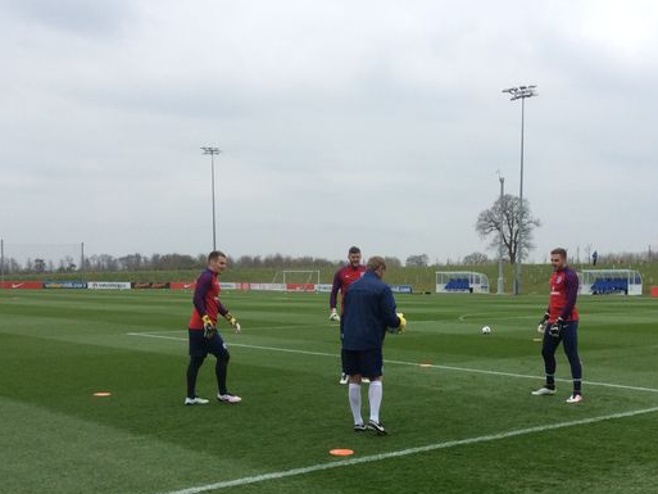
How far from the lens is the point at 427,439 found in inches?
313

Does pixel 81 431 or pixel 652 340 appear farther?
pixel 652 340

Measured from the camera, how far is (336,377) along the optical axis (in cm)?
1285

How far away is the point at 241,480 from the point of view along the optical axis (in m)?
6.44

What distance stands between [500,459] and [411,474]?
3.20 ft

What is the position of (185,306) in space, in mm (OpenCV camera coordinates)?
(-7173, 2967, 39568)

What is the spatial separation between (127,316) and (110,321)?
3.09 metres

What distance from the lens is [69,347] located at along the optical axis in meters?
18.4

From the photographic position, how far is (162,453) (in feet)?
24.6

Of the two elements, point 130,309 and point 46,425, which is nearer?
point 46,425

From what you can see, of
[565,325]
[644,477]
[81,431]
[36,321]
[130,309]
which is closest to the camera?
[644,477]

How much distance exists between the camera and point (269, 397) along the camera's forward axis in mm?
10853

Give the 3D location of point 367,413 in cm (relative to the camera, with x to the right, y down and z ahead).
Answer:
(47, 205, 950)

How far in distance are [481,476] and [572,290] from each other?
14.4 feet

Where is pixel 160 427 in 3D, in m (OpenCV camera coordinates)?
(-1.86, 2.01, 8.76)

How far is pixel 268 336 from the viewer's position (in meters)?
21.0

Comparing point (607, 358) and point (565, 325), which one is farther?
point (607, 358)

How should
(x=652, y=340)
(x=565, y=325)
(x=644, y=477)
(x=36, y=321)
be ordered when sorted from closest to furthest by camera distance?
(x=644, y=477) < (x=565, y=325) < (x=652, y=340) < (x=36, y=321)

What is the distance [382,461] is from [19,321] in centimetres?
2334

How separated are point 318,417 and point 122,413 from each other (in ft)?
7.94

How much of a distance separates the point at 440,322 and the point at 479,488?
19.9m

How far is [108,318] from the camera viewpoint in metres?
29.0

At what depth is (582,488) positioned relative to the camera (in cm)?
603
